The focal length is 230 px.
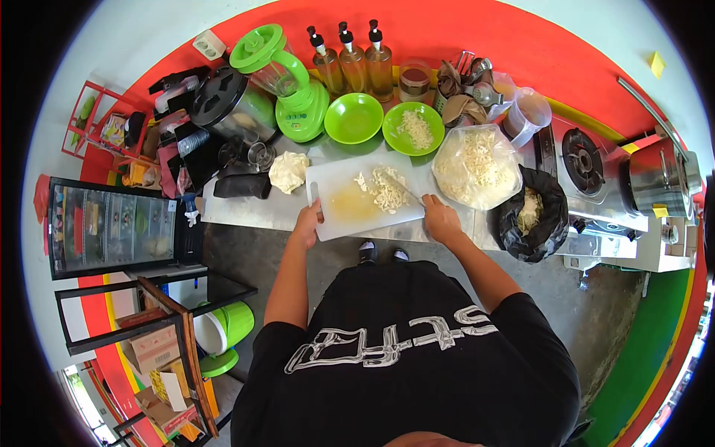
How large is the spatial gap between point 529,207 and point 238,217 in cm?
92.9

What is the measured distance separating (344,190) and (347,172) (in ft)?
0.166

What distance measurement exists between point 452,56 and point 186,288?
205.4 cm

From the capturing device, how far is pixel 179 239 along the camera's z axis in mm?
1280

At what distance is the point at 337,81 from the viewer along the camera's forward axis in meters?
0.567

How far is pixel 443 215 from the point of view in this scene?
54.2 centimetres

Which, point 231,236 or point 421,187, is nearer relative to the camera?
point 421,187

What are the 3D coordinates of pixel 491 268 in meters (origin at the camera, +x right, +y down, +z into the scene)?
(0.244, 0.085, 0.414)

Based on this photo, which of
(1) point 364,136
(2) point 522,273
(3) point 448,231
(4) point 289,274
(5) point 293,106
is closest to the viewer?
(4) point 289,274

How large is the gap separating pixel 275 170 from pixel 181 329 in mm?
937

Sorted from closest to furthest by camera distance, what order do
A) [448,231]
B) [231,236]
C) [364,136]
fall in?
[448,231] < [364,136] < [231,236]

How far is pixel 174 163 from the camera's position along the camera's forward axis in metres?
0.527

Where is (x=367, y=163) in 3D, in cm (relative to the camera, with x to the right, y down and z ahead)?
(-1.1, -17.6, 62.5)

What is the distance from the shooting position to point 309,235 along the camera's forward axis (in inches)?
21.63

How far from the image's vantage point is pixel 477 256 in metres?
0.450

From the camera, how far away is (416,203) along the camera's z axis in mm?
627

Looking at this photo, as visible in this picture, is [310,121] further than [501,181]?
Yes

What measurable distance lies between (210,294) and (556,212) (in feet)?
7.377

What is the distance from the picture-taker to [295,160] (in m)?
0.631

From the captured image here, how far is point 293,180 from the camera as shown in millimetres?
640

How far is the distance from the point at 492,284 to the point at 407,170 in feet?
1.284

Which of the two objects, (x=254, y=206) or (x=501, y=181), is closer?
(x=501, y=181)

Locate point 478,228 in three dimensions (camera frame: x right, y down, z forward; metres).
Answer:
(0.310, 0.006, 0.615)
